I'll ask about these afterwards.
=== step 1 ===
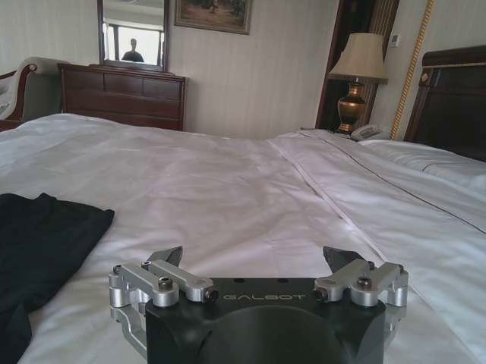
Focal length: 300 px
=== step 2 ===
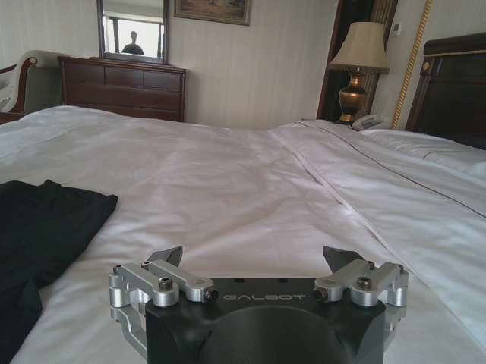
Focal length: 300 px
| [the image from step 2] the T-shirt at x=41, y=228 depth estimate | 0.5 m. |
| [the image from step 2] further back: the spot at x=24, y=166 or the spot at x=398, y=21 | The spot at x=398, y=21. |
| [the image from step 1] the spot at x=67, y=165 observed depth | 0.8 m. |
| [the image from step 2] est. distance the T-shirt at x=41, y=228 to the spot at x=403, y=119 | 2.2 m. |
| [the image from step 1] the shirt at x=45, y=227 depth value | 0.5 m. |
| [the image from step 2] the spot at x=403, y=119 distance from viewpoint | 2.0 m. |
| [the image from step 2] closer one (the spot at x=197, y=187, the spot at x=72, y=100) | The spot at x=197, y=187. |
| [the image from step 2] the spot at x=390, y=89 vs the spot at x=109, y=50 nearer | The spot at x=390, y=89. |
